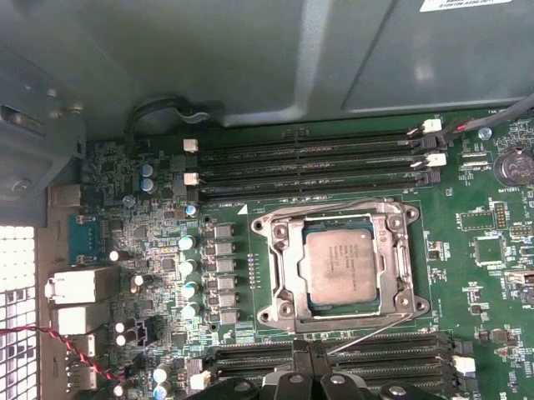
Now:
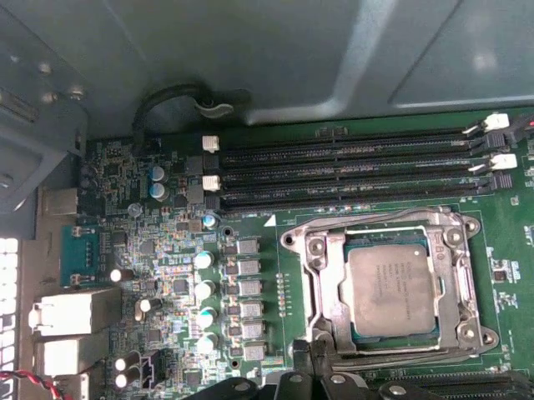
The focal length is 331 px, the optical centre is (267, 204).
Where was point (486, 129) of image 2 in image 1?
[424, 132]
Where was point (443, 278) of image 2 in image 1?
[385, 257]
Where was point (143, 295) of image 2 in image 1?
[137, 272]
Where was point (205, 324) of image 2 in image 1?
[188, 295]
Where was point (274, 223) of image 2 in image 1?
[246, 212]
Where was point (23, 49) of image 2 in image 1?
[35, 81]
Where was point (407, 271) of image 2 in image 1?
[355, 251]
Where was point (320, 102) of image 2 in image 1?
[284, 108]
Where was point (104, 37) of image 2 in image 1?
[98, 69]
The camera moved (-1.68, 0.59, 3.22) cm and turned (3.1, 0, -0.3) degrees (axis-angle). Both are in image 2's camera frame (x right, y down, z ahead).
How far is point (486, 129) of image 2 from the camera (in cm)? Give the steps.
Match in image 1: (424, 132)
Lens distortion: small
With the camera's turn undone = (424, 132) rotated by (-3.1, 0, 0.3) degrees = (423, 151)
Parallax in x = 423 - 486 = -63 px
Pixels from centre = 423 - 267 = 156 px
Depth = (focal length * move right - pixels from centre * move ahead) / parallax = (331 * (-1.68) - 156 * 3.22) / (-63) = (-556.08 - 502.32) / (-63) = -1058.4 / (-63) = 16.8 cm
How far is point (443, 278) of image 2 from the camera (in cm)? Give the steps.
Match in image 1: (385, 257)
Lens distortion: small
With the camera's turn undone = (385, 257) rotated by (-3.1, 0, 0.3) degrees = (386, 276)
Parallax in x = 386 - 443 = -57 px
Pixels from centre = 386 - 267 = 119 px
Depth = (focal length * move right - pixels from centre * move ahead) / parallax = (331 * (-1.68) - 119 * 3.22) / (-57) = (-556.08 - 383.18) / (-57) = -939.26 / (-57) = 16.5 cm
